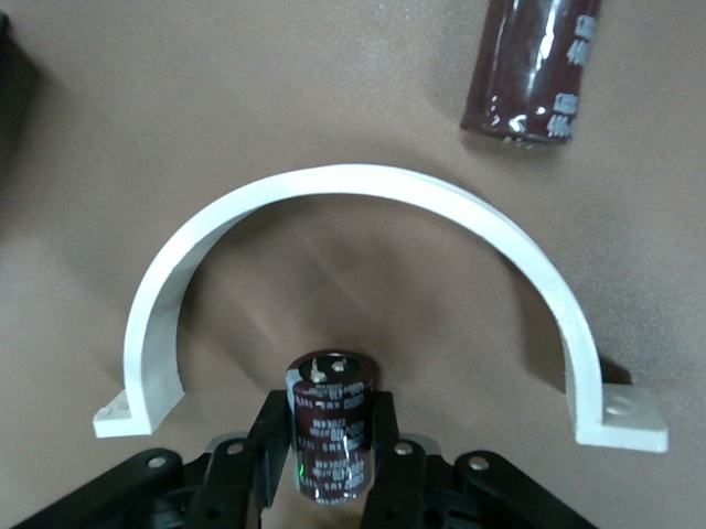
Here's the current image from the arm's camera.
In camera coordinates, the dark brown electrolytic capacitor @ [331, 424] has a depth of 13.8 centimetres.
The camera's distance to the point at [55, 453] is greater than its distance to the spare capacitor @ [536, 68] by 10.1 centimetres.
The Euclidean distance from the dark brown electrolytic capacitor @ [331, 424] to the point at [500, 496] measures 5.8 centimetres.
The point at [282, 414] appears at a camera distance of 14.6 centimetres.
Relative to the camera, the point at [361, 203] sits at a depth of 14.4 centimetres.
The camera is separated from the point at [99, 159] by 15.5 centimetres.
